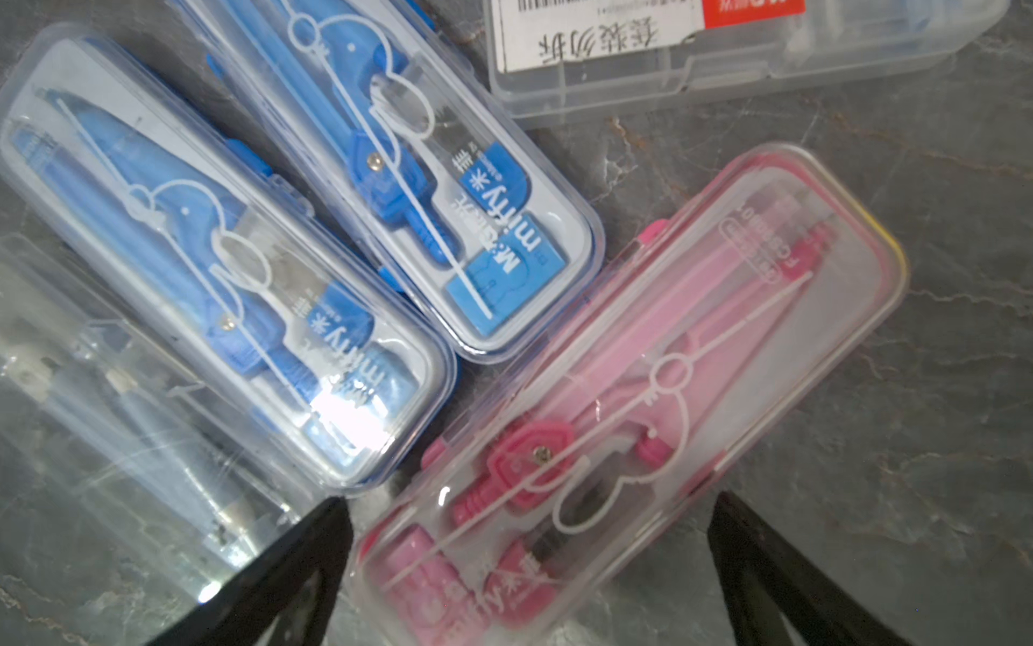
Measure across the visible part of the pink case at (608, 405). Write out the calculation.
Physical span ≈ 5.0 cm
Edges: (548, 343), (694, 495)
Apparent span = √((694 − 548)² + (495 − 343)²) = 211 px
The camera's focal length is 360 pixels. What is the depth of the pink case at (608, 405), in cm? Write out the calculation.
Distance = focal length × physical span ÷ apparent span = 360 × 5.0 ÷ 211 = 8.5 cm
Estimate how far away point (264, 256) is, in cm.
10.4
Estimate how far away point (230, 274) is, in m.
0.104
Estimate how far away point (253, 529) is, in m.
0.114
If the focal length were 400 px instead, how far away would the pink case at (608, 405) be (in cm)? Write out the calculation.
Distance = focal length × physical span ÷ apparent span = 400 × 5.0 ÷ 211 = 9.5 cm
